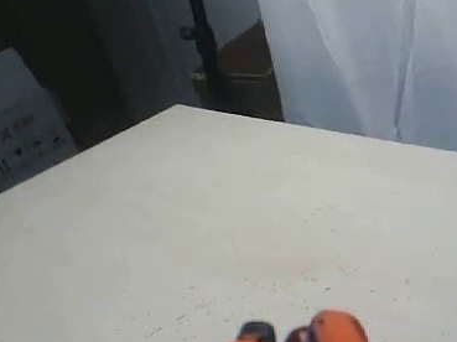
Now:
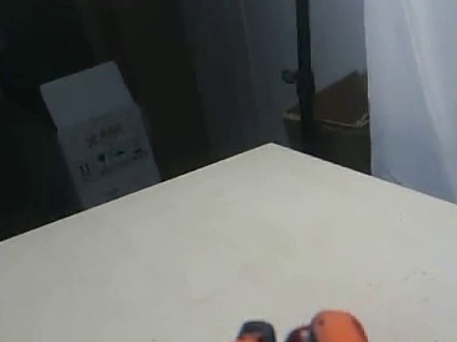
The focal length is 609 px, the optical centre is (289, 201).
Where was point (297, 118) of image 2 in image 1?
[204, 76]
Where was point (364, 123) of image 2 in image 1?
[270, 71]
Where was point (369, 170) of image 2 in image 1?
[281, 117]
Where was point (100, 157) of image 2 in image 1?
[17, 152]
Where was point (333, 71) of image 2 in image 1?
[236, 25]
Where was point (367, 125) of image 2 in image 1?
[272, 73]
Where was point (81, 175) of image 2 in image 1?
out of view
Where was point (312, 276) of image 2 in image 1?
[222, 227]
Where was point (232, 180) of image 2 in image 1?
[139, 147]
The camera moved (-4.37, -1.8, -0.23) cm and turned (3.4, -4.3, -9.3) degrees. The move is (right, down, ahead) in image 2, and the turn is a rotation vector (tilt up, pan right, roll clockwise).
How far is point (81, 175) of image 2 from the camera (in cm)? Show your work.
In image 1: out of view, so can't triangulate
Estimated depth ~ 137.4 cm
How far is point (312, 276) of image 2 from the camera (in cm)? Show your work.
In image 1: (222, 227)
Lens distortion: small
With the camera's turn undone = (222, 227) rotated by (-3.4, 4.3, 9.3) degrees = (261, 255)
Parallax in x = 261 - 312 = -51 px
Pixels from centre = 261 - 289 = -28 px
Depth = (focal length * move right - pixels from centre * move ahead) / parallax = (609 * (-4.37) - (-28) * (-0.23)) / (-51) = (-2661.33 - 6.44) / (-51) = -2667.77 / (-51) = 52.3 cm
